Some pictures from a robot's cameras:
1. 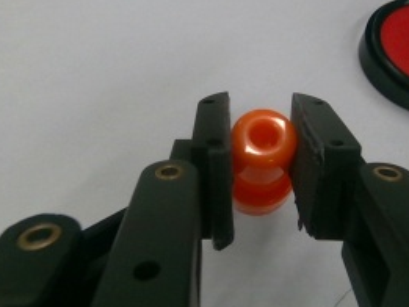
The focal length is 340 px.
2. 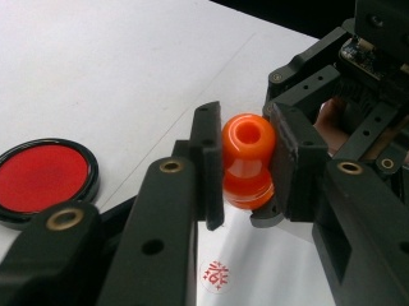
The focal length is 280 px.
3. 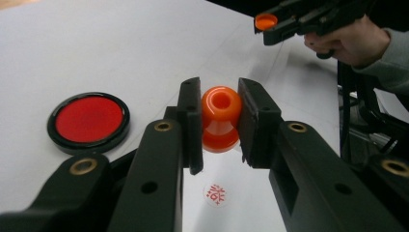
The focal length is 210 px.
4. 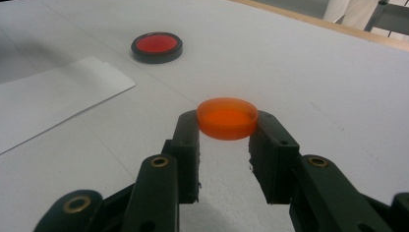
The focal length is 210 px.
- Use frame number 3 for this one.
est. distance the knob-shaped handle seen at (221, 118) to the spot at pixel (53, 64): 255 millimeters
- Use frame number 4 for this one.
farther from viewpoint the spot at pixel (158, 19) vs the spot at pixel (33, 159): The spot at pixel (158, 19)
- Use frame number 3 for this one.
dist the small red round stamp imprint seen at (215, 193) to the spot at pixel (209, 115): 113 millimeters
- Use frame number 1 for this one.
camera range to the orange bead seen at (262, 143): 105 millimeters
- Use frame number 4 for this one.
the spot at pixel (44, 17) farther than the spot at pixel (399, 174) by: 214 millimeters
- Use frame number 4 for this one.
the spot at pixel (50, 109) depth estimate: 212 millimeters
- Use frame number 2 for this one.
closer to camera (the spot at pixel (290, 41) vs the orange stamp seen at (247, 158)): The orange stamp seen at (247, 158)
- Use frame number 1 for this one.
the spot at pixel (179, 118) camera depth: 154 millimeters
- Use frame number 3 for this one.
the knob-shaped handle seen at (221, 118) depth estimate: 86 millimeters
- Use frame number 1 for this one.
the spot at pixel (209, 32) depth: 177 millimeters
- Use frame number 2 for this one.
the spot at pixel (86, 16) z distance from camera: 368 millimeters
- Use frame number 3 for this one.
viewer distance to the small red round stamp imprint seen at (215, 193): 179 millimeters
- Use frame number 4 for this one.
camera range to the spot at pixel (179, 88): 239 millimeters
